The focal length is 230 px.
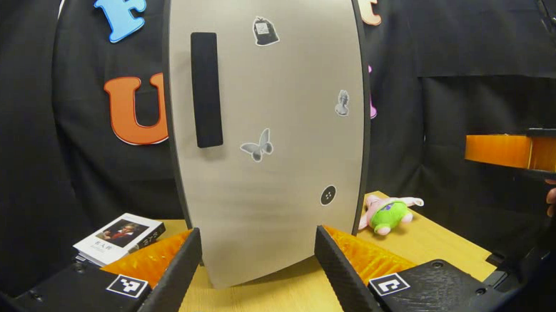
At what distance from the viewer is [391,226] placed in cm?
62.3

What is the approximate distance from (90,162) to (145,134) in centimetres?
27.6

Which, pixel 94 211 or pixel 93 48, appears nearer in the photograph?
pixel 93 48

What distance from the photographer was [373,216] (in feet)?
2.180

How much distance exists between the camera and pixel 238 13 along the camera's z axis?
0.229 meters

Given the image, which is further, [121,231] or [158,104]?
[158,104]

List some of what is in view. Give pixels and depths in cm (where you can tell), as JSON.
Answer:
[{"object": "grey cabinet", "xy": [265, 101], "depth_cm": 28.3}, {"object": "book", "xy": [120, 236], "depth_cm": 47.2}, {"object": "wooden table", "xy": [300, 308]}, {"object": "black handle", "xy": [206, 89]}]

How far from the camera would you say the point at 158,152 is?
0.740 m

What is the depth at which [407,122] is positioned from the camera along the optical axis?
95.6 centimetres

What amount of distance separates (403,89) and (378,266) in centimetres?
107.0

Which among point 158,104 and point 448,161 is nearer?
point 158,104

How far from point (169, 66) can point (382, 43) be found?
1.010 meters

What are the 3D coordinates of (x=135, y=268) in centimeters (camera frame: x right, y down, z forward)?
(-7.1, 6.9, 8.8)

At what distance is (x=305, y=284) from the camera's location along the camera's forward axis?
48.7cm

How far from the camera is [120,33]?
1.921 feet

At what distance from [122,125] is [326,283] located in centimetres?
85.6

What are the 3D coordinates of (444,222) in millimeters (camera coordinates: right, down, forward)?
(812, 393, 856)

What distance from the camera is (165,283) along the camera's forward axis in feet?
0.268
